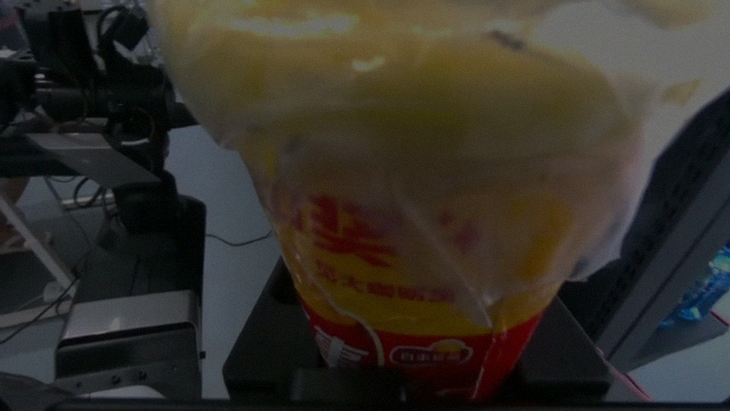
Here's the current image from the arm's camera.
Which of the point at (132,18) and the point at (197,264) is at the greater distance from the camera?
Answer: the point at (197,264)
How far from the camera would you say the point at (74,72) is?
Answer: approx. 38.0 cm
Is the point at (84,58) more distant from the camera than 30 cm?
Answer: yes
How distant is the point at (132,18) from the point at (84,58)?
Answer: approx. 6.4 cm
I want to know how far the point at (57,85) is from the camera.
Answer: approx. 38.5 cm
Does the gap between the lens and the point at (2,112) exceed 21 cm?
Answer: yes
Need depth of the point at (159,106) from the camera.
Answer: approx. 41.1 cm
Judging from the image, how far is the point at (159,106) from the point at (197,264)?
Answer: approx. 21.0 cm
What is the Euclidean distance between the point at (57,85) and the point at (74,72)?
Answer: approx. 2.5 cm
